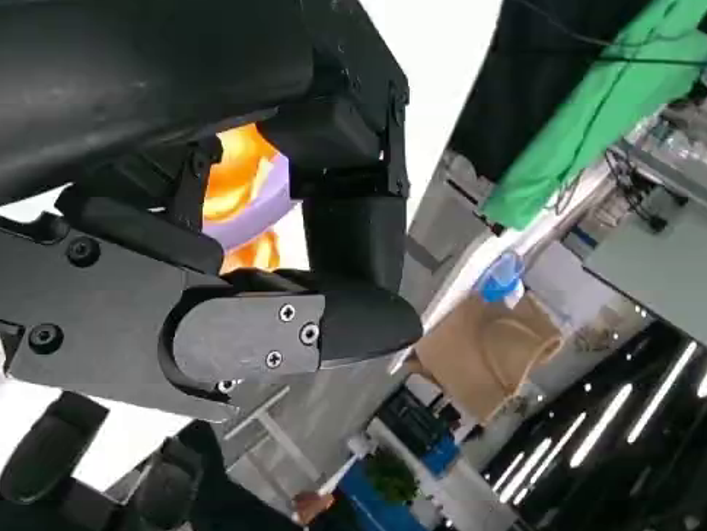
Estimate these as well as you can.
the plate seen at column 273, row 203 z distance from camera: 0.442 metres
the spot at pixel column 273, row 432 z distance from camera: 3.308 metres
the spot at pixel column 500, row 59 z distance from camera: 0.797 metres
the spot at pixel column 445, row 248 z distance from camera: 1.256 metres
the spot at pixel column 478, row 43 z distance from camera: 0.575 metres
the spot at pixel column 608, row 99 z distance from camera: 0.769 metres
